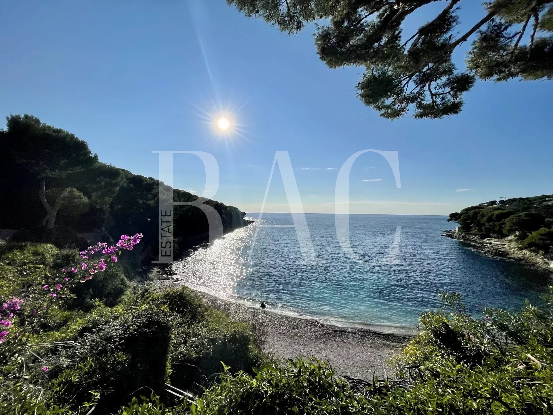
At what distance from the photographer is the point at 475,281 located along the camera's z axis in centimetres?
2469

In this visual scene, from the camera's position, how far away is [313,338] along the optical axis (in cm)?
1433

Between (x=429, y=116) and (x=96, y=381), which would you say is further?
(x=429, y=116)

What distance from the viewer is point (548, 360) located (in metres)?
2.24

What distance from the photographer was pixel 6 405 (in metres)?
1.99

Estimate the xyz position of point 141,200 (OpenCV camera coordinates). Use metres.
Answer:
(-24.46, -1.28, 37.69)

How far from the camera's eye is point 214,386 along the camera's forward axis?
2.08m

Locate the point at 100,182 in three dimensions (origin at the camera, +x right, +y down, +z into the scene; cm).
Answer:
(-2083, -299, 2469)

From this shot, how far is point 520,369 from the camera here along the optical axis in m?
2.25

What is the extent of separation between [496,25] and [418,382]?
28.2 ft

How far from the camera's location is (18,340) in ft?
11.0

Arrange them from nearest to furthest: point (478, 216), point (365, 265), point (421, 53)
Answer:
point (421, 53)
point (365, 265)
point (478, 216)

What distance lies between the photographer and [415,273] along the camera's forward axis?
2762 centimetres

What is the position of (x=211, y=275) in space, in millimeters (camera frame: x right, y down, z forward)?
(-8950, 9468, 28844)

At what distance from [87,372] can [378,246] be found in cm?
5334

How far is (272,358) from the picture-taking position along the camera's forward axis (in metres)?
9.11

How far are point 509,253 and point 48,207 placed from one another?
209ft

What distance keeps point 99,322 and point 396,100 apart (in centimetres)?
1117

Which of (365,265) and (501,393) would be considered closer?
(501,393)

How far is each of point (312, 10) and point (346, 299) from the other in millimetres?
21633

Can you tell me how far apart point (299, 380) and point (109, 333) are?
5.57 meters

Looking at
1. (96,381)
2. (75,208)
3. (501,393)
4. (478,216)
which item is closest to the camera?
(501,393)

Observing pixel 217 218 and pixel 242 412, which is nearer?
pixel 242 412
